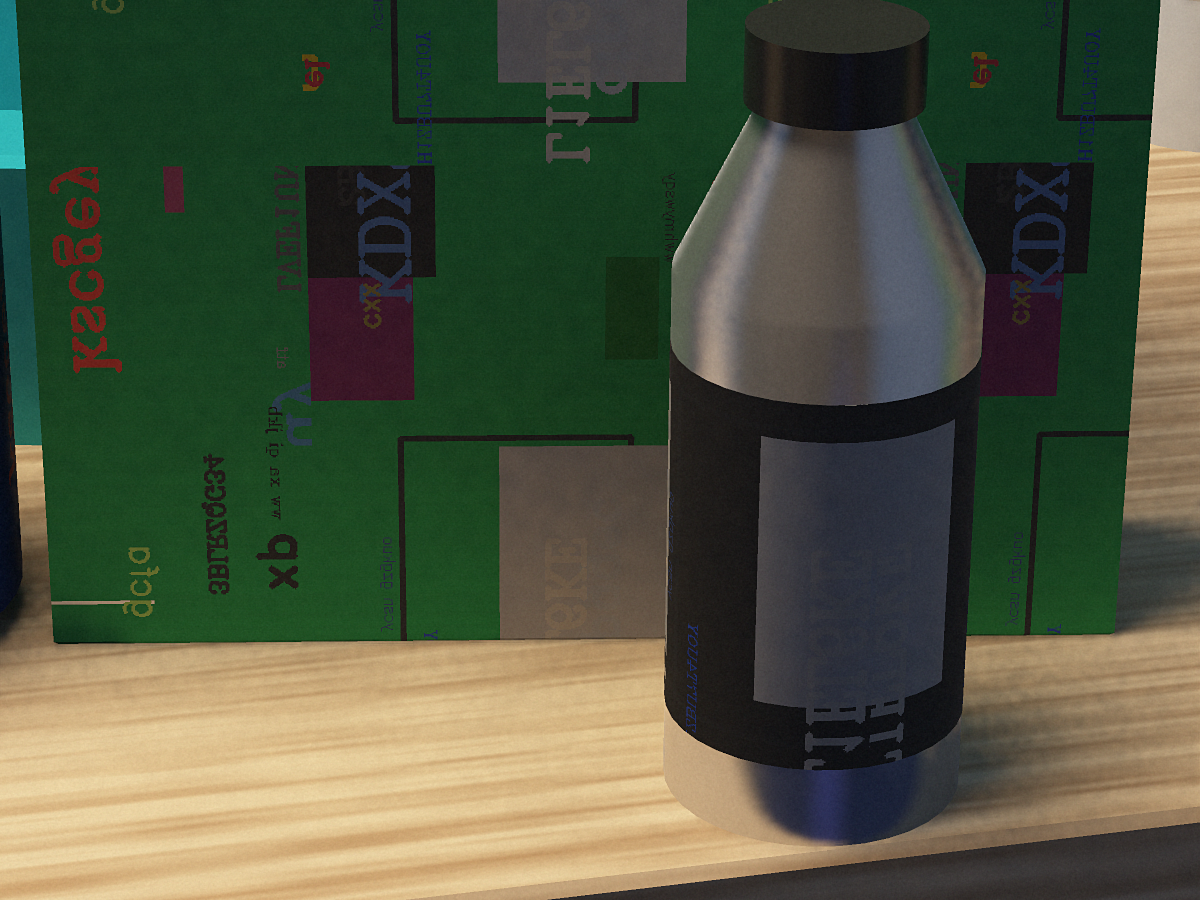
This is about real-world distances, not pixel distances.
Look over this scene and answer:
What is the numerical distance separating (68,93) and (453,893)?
0.517 ft

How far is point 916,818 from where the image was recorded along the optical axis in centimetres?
64.6

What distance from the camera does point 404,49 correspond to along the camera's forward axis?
659mm

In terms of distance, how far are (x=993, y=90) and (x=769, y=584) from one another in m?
0.11

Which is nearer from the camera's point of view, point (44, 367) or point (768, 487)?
point (768, 487)

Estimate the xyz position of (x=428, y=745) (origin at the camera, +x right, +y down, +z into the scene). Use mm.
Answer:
(-31, 53, 672)

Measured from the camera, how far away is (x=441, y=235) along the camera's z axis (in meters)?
0.67

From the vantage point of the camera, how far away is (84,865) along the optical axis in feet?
2.08

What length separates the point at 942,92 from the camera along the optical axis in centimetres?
66.6

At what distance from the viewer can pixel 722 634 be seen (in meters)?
0.63

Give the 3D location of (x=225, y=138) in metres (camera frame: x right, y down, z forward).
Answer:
(-0.067, -0.055, 0.665)

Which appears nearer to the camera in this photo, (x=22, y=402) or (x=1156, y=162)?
(x=22, y=402)

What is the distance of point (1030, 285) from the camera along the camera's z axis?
68.2 centimetres

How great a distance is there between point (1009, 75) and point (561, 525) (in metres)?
0.12

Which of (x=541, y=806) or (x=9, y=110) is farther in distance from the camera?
(x=9, y=110)

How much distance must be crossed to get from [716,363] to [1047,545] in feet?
0.38

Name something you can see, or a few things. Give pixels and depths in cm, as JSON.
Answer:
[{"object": "bottle", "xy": [822, 446], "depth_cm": 61.0}]

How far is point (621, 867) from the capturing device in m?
0.63
